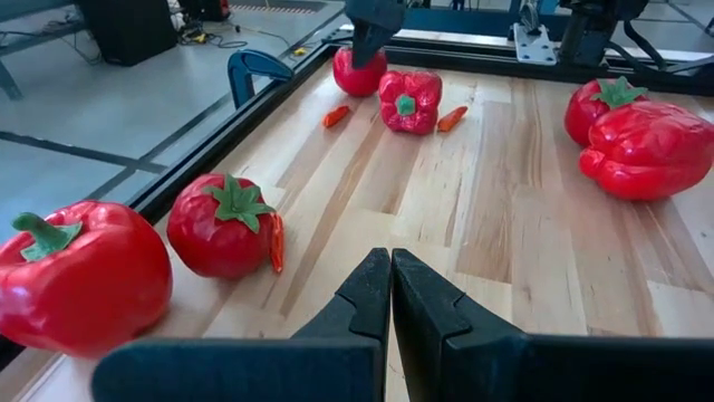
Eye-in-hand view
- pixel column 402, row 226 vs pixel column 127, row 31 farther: pixel column 127, row 31
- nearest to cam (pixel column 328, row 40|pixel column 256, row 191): pixel column 256, row 191
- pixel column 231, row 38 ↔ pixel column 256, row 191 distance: 369.7 centimeters
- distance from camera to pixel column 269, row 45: 322.1 centimeters
